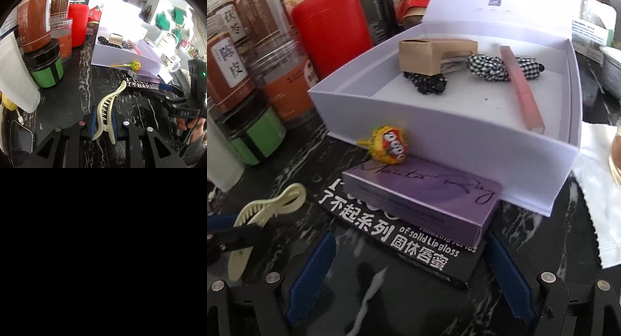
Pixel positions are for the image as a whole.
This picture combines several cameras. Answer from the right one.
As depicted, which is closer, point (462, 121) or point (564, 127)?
point (462, 121)

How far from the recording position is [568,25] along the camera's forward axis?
0.580ft

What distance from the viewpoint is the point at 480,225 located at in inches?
3.57

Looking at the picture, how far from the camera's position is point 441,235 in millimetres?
106

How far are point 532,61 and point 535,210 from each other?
18.5cm

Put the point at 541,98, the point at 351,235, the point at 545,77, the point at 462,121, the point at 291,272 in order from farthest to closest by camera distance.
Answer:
the point at 545,77
the point at 541,98
the point at 351,235
the point at 462,121
the point at 291,272

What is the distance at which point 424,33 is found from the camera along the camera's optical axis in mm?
292

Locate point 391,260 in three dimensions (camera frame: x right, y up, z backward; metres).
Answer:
(-0.014, -0.057, -0.123)

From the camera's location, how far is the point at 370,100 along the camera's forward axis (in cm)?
14.1

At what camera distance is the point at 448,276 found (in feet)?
0.317

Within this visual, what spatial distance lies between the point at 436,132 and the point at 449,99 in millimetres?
104

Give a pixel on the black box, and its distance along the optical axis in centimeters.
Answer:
(400, 237), 11.2 centimeters

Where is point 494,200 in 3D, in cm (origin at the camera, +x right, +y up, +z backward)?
(4.2, -1.7, -10.9)

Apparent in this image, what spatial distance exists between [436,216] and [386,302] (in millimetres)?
60

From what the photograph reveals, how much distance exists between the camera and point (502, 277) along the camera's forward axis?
87mm

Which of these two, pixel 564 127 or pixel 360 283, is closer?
pixel 360 283

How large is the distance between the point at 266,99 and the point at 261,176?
9.5 cm

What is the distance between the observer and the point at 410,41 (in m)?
0.197
